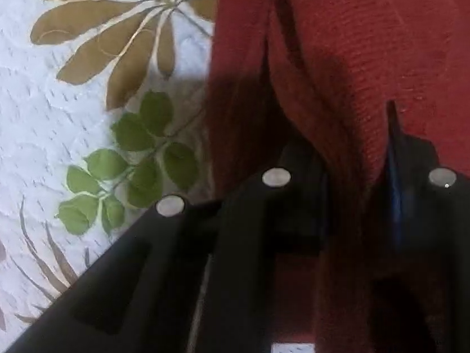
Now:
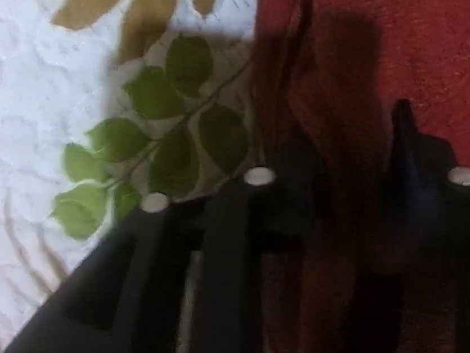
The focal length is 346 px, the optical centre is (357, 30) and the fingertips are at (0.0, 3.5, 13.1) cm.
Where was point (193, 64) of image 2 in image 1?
[159, 112]
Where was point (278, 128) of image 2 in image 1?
[228, 158]
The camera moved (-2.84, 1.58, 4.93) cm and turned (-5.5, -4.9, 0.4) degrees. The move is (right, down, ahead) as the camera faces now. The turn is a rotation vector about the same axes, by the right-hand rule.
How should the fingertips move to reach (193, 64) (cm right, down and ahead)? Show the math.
Same point in image 1: (159, 112)
Lens distortion: too large to triangulate
Estimated depth ≈ 12.1 cm
Right of the camera ≈ -6.2 cm
Down from the camera ≈ 1.3 cm
Offset = (right, down, depth) − fingertips = (-6.2, 1.3, 12.1) − (0.0, 3.5, 13.1) = (-6.2, -2.2, -1.0) cm
Between the fingers? no
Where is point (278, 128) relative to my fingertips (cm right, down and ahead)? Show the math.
Same point in image 1: (228, 158)
Lens distortion: too large to triangulate
Estimated depth ≈ 12.6 cm
Right of the camera ≈ -3.0 cm
Down from the camera ≈ 3.7 cm
Offset = (right, down, depth) − fingertips = (-3.0, 3.7, 12.6) − (0.0, 3.5, 13.1) = (-3.0, 0.2, -0.5) cm
Between the fingers? maybe
